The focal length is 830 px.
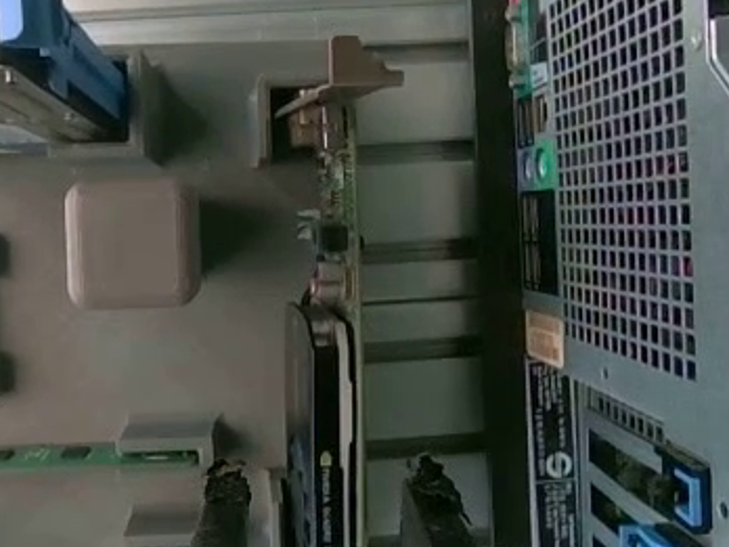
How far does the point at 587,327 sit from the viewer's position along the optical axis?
26.5 centimetres

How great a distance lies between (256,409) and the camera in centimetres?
32.9

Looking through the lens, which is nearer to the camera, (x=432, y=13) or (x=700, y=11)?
(x=700, y=11)

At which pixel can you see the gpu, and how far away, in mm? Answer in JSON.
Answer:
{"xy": [325, 430], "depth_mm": 254}

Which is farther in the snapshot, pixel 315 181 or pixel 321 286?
pixel 315 181

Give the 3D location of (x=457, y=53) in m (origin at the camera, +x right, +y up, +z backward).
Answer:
(0.037, 0.088, -0.334)

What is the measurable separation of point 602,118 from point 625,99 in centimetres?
1.4

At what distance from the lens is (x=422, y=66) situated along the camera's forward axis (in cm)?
33.2

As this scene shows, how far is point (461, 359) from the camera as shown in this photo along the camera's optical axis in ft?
1.119

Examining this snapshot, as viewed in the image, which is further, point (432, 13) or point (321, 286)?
point (432, 13)

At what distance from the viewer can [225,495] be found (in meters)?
0.138

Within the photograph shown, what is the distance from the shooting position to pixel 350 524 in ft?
0.848

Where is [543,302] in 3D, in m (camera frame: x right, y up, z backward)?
(0.064, -0.010, -0.303)

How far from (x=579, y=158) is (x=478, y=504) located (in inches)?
6.00

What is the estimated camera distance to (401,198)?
335mm

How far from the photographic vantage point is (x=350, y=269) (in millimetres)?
252

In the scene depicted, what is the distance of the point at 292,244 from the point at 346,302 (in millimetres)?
79

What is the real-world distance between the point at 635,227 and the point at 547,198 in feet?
0.220
